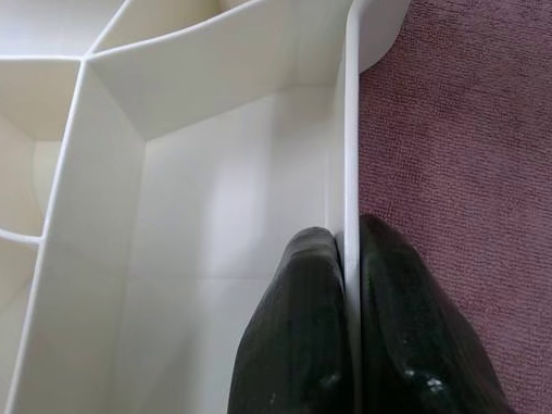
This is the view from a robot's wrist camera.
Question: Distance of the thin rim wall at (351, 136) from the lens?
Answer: 8.9 cm

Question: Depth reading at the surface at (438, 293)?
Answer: 6.7 cm

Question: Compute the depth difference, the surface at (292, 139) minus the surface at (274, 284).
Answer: 8.3 cm

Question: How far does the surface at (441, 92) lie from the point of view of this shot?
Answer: 15.7 cm

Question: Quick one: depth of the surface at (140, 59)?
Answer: 13.2 cm

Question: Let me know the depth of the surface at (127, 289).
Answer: 14.7 cm

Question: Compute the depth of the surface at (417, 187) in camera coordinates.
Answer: 14.7 cm

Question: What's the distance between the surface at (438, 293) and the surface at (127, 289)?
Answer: 10.9 cm

